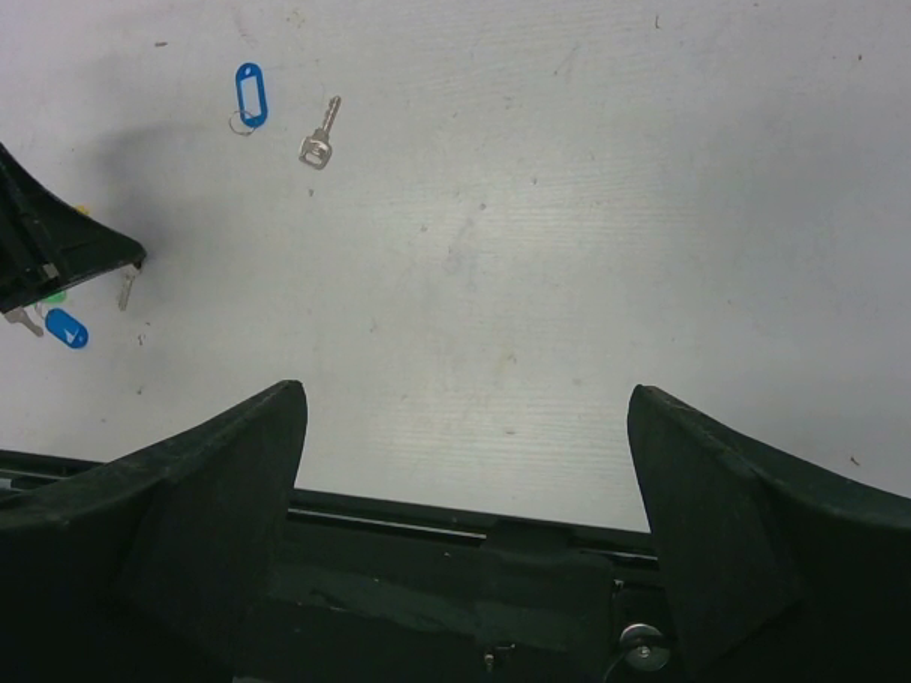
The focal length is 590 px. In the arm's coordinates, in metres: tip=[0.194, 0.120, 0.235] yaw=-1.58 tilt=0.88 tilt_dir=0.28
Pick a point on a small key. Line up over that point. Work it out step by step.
Small key: at (315, 149)
Spot straight below the gripper: (590, 337)
Offset right in the image ~ -0.197 m
Offset up in the image ~ 0.130 m
Image right, in the arm's axes = (cos(yaw), sin(yaw)) = (cos(-1.58), sin(-1.58)) = (-0.009, -1.000)
Image up, in the arm's axes = (-sin(yaw), cos(yaw)) = (1.000, -0.009)
Move = offset right * image right + offset up * image up = -0.197 * (-0.009, -1.000) + 0.130 * (1.000, -0.009) = (0.132, 0.196) m
Goal = tip + move = (0.194, 0.120) + (0.132, 0.196) = (0.326, 0.316) m
Distance to move = sqrt(0.132**2 + 0.196**2) = 0.236 m
Lined up before the move (within 0.02 m)? 0.236 >= 0.02, so no
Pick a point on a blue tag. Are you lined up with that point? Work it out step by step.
Blue tag: at (251, 105)
Spot straight below the gripper: (590, 337)
Offset right in the image ~ -0.254 m
Offset up in the image ~ 0.167 m
Image right, in the arm's axes = (cos(yaw), sin(yaw)) = (cos(-1.58), sin(-1.58)) = (-0.009, -1.000)
Image up, in the arm's axes = (-sin(yaw), cos(yaw)) = (1.000, -0.009)
Move = offset right * image right + offset up * image up = -0.254 * (-0.009, -1.000) + 0.167 * (1.000, -0.009) = (0.169, 0.252) m
Goal = tip + move = (0.194, 0.120) + (0.169, 0.252) = (0.363, 0.372) m
Distance to move = sqrt(0.169**2 + 0.252**2) = 0.303 m
Lined up (within 0.02 m)? 0.303 >= 0.02, so no
